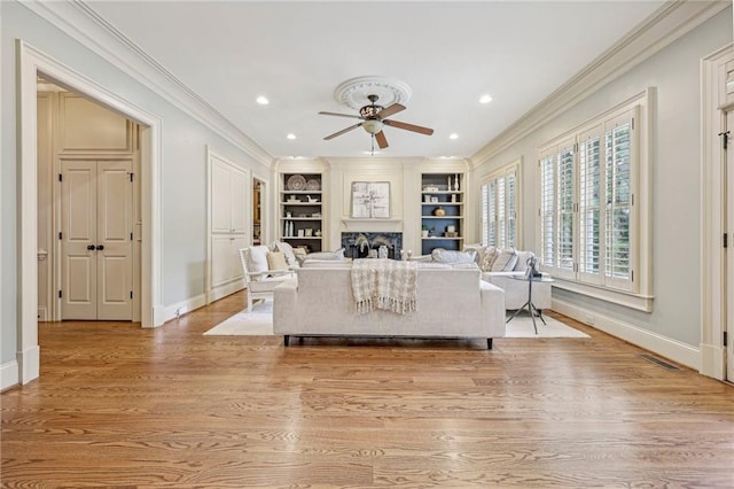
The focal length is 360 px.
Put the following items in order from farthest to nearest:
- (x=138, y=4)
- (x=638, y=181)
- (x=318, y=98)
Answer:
(x=318, y=98) → (x=638, y=181) → (x=138, y=4)

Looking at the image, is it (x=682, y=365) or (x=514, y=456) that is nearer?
(x=514, y=456)

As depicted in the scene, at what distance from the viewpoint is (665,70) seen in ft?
10.2

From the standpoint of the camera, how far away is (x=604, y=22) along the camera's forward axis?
3.00m

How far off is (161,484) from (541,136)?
5.70 meters

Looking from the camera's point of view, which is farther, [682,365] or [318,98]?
[318,98]

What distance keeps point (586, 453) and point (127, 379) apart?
2.98 metres

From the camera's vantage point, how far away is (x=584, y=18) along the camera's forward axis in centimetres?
296

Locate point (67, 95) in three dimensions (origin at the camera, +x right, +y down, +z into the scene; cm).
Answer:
(-373, -184, 445)

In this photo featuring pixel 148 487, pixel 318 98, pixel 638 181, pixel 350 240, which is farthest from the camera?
pixel 350 240

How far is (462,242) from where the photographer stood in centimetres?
897

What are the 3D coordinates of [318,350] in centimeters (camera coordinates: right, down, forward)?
(-45, 98, 332)

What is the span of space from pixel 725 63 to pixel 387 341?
3449 millimetres

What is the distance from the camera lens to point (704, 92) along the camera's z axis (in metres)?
2.70

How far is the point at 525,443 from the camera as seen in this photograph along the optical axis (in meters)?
1.83

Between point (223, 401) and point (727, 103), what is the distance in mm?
4012

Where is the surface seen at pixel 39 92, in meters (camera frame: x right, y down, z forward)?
(-4.02, -1.87, 4.40)

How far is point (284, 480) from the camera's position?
5.10 ft

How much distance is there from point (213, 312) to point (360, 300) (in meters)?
2.66

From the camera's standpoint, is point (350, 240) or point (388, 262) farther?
point (350, 240)

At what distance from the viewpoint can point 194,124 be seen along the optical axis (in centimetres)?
504

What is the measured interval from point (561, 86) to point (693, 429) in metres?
3.79

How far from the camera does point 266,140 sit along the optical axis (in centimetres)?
690
